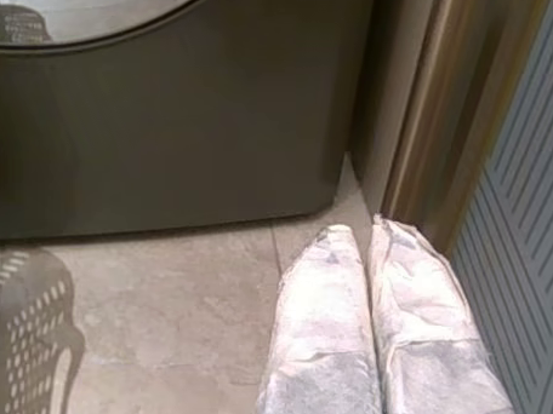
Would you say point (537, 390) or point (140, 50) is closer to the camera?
point (537, 390)

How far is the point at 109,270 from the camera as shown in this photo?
3.103ft

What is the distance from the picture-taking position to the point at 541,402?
41.0 centimetres

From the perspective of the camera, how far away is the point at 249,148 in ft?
2.933

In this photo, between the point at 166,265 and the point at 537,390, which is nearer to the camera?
the point at 537,390

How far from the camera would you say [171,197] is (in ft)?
3.049

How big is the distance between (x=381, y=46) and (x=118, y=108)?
296 mm

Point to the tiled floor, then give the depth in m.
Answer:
[150, 386], 0.841 m

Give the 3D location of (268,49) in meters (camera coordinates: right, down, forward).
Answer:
(-0.008, -0.158, 0.804)

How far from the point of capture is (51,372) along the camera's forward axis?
845 millimetres

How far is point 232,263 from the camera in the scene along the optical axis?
3.164ft

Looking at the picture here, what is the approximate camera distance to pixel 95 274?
3.081ft

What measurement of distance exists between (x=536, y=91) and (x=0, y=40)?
516mm

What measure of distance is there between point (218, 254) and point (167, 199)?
0.322ft

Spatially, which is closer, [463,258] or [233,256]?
[463,258]

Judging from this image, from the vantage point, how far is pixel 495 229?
461 mm

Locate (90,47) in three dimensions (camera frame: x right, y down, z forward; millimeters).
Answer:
(-175, -149, 760)

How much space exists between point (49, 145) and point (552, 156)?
59.2cm
